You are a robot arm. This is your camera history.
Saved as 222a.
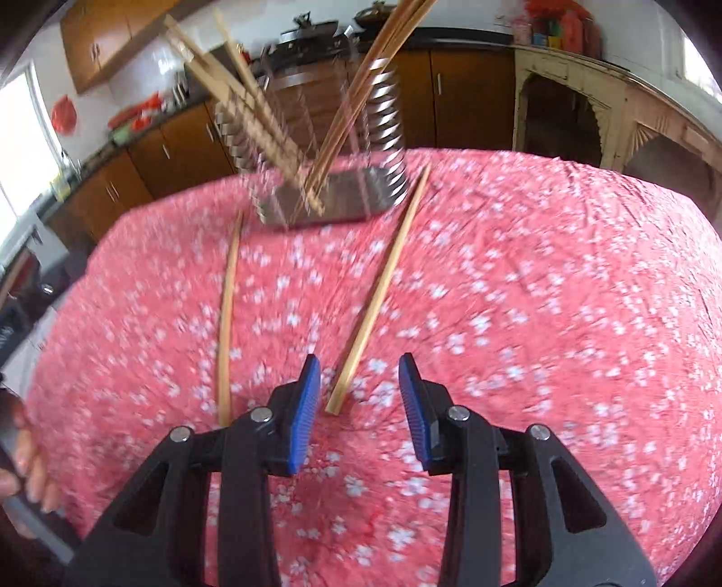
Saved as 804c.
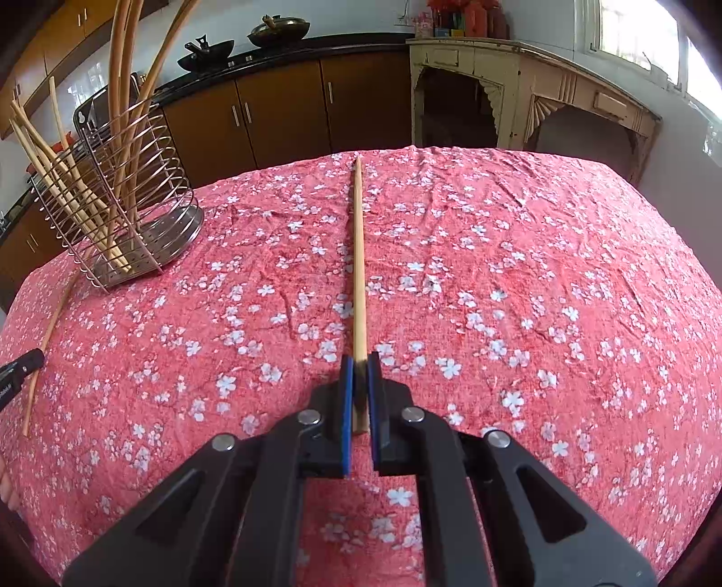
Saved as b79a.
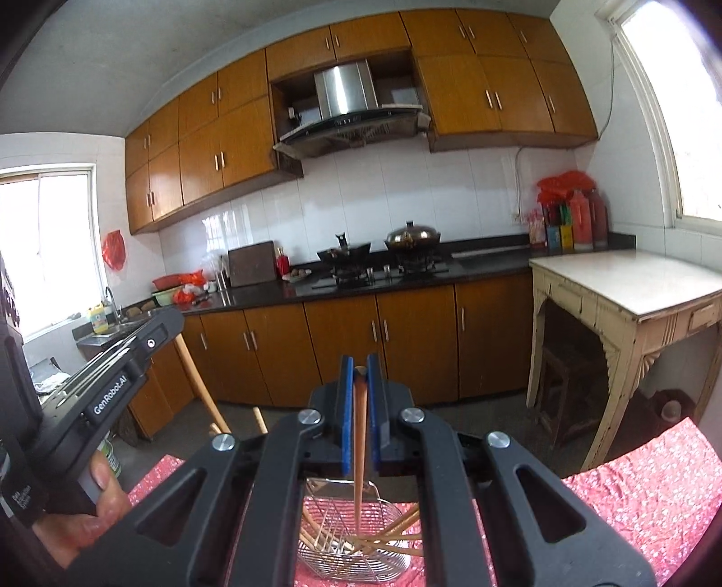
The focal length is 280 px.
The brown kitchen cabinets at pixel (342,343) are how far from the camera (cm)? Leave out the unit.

138.6

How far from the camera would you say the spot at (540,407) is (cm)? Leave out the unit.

107.0

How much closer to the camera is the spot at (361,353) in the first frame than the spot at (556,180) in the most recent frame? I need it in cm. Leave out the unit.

118.3

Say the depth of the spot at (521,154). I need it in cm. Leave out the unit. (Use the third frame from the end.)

28.0

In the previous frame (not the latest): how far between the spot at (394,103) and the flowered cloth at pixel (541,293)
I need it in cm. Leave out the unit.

126.7

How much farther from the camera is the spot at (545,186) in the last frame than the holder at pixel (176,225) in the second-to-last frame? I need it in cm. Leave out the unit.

121.0

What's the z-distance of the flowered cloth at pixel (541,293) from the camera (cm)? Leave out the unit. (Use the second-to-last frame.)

14.8

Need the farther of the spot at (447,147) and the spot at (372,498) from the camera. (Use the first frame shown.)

spot at (447,147)

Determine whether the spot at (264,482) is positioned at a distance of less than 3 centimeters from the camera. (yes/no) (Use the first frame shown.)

no

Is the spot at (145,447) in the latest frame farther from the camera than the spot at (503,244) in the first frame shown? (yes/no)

yes

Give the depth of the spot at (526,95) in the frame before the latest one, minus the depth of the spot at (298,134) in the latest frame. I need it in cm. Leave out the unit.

-86.6

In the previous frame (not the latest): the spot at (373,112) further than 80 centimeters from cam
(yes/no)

yes

